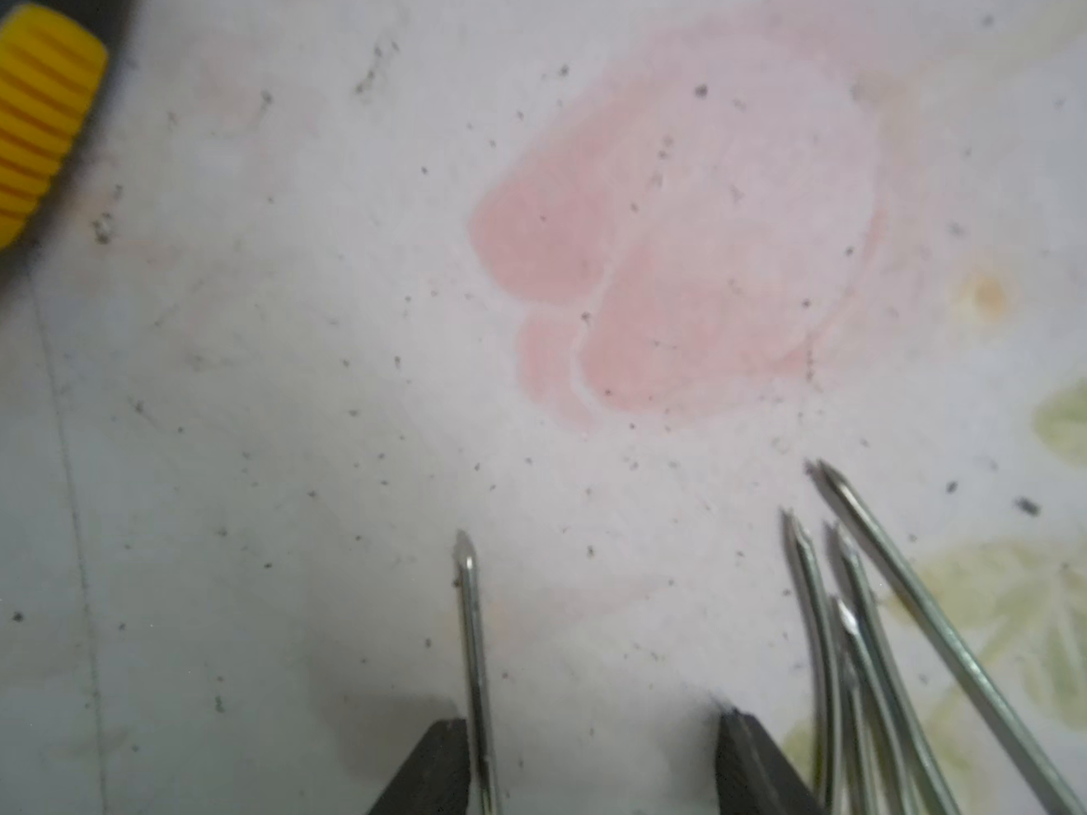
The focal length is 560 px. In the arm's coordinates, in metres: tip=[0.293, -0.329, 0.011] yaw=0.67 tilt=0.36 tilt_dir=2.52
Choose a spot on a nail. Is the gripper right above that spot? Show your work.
Nail: pixel (484, 760)
Where the gripper would land: (594, 736)
Gap right in the image ≈ -0.020 m
Gap up in the image ≈ -0.004 m
Image right, in the arm's axes = (cos(yaw), sin(yaw)) = (cos(0.67), sin(0.67)) = (0.784, 0.621)
Image up, in the arm's axes = (-sin(yaw), cos(yaw)) = (-0.621, 0.784)
Move = gap right × image right + gap up × image up = -0.020 × (0.784, 0.621) + (-0.004) × (-0.621, 0.784) = (-0.013, -0.016) m
New position = tip + move = (0.293, -0.329) + (-0.013, -0.016) = (0.280, -0.345) m
Distance to move = √((-0.013)² + (-0.016)²) = 0.021 m
Lined up (within 0.02 m)? 0.021 ≥ 0.02, so no
